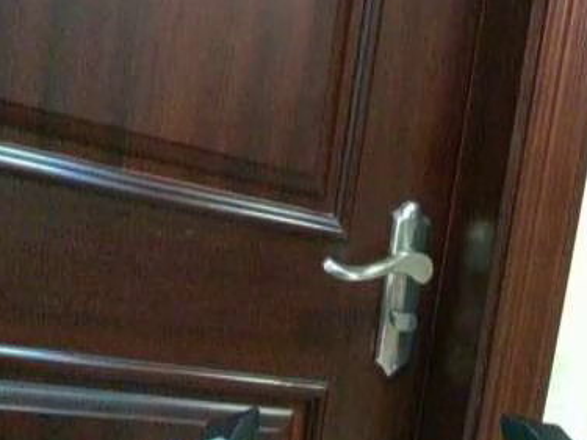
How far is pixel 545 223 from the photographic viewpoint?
1.432 feet

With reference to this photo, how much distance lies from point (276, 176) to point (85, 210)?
0.173 meters

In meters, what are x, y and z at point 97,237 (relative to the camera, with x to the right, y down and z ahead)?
(-0.175, 0.013, 0.484)

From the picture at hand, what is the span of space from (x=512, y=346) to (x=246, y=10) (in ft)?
1.116

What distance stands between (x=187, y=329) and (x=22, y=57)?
22.4 cm

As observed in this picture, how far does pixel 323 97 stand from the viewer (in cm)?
50.7

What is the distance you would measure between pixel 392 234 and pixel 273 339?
0.148 meters

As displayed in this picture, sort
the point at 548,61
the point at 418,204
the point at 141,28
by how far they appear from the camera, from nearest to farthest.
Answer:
the point at 548,61
the point at 141,28
the point at 418,204

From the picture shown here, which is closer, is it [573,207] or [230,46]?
[573,207]

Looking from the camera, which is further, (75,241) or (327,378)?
(327,378)

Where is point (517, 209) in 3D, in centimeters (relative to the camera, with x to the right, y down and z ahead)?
(20.4, -0.8, 44.1)

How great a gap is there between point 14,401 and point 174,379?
137 millimetres

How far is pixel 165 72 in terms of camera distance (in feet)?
1.580

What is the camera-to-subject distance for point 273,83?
0.498 m

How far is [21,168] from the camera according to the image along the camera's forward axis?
0.469m

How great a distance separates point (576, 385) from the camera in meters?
0.480

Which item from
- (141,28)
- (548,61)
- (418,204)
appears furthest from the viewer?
(418,204)

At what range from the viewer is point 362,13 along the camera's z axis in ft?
1.661

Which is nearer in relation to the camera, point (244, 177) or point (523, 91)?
point (523, 91)

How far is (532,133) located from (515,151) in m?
0.019

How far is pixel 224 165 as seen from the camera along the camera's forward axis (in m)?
0.497

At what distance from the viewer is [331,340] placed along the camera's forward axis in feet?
1.729

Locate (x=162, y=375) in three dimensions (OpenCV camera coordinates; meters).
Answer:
(-0.125, 0.113, 0.503)
